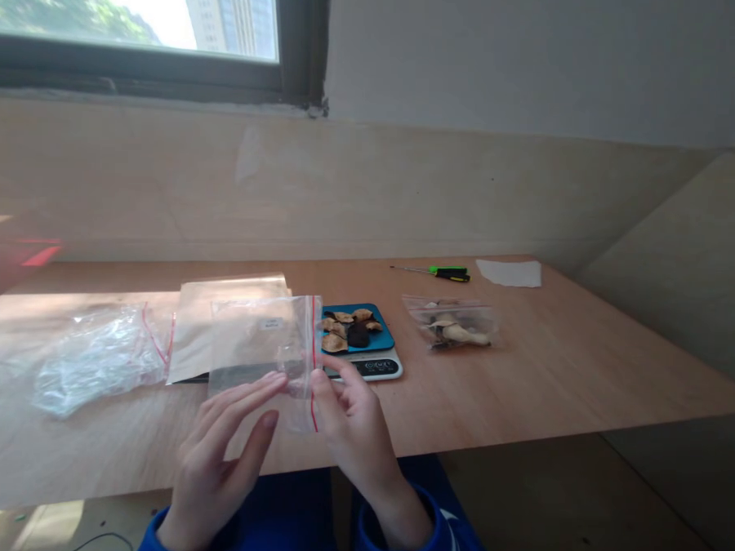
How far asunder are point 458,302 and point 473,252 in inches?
10.74

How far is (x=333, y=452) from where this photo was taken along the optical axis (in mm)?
180

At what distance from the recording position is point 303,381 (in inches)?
8.91

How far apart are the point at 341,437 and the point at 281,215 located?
0.513 metres

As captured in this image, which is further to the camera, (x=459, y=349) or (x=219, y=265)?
(x=219, y=265)

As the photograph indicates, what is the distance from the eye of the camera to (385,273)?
63.4 cm

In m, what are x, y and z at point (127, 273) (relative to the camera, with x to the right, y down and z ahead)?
(-0.539, -0.006, 0.534)

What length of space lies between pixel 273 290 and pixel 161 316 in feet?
0.662

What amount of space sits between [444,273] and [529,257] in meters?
0.305

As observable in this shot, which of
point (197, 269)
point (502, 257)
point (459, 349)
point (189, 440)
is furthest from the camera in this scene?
point (502, 257)

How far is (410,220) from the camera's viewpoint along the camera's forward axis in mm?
626

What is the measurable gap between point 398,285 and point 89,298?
0.613 metres

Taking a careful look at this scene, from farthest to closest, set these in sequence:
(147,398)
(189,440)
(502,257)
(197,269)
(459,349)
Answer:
(502,257) → (197,269) → (459,349) → (147,398) → (189,440)

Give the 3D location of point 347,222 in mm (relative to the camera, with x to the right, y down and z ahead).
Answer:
(-46, -160, 591)

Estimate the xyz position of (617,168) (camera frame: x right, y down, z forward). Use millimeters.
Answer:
(575, -331, 685)

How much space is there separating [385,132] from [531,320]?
0.545 metres

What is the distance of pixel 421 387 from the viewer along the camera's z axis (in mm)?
382

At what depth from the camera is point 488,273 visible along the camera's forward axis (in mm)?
692

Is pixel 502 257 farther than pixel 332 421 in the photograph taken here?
Yes

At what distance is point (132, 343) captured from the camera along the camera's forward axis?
1.147 ft

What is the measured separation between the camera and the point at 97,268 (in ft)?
1.656

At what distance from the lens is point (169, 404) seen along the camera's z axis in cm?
30.2
